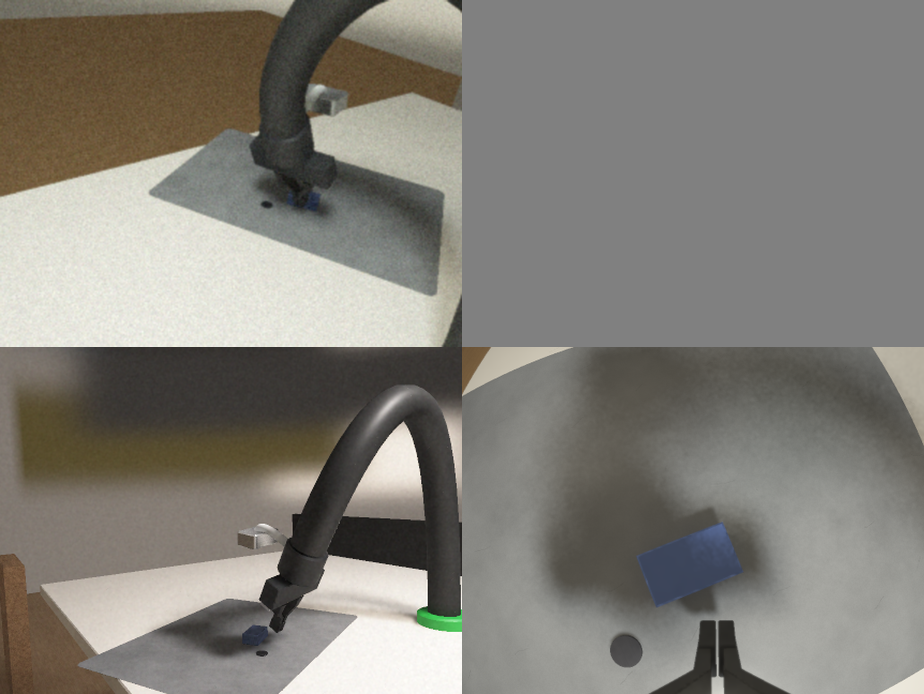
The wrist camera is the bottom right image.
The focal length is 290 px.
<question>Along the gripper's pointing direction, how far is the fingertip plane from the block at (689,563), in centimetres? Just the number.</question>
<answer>2.2</answer>
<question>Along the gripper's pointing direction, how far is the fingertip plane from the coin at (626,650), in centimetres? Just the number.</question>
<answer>1.1</answer>
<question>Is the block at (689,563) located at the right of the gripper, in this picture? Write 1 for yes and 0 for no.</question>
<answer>0</answer>
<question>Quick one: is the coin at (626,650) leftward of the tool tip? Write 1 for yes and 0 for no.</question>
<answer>1</answer>
